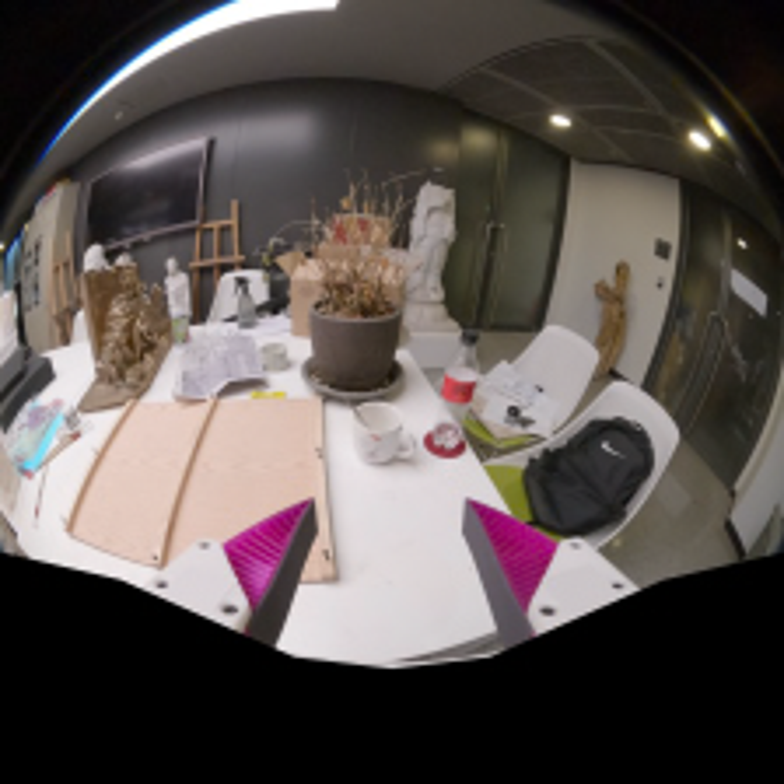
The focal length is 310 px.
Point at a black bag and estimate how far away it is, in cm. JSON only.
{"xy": [582, 484], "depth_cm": 75.8}
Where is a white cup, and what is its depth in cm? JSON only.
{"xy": [379, 435], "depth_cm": 51.2}
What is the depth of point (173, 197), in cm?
160.8
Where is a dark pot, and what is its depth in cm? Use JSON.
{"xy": [348, 355], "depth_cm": 67.3}
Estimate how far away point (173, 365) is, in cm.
79.8
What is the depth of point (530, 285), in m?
3.447
